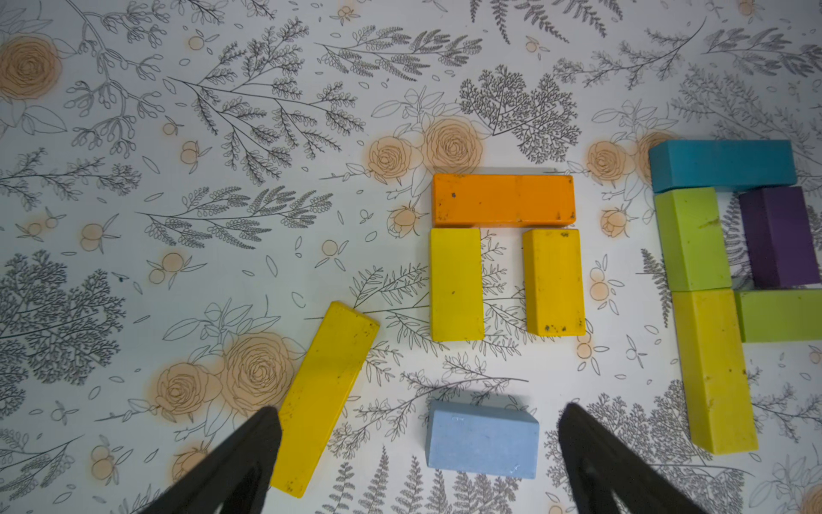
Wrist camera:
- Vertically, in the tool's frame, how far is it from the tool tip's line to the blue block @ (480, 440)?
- 6.9 cm down.
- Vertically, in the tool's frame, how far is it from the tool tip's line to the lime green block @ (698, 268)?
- 0.1 cm up.
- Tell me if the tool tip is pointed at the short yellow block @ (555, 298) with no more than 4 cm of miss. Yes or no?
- No.
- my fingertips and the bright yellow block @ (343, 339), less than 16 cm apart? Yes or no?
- Yes.
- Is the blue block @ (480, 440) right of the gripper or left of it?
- Right.
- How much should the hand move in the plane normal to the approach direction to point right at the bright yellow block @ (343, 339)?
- 3.9 cm left, 2.2 cm down.
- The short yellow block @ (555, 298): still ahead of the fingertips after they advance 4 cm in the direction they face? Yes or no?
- Yes.
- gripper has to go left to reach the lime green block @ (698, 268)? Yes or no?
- No.
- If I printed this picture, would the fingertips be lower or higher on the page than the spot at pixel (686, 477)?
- Higher.
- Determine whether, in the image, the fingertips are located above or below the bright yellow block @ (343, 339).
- Below.
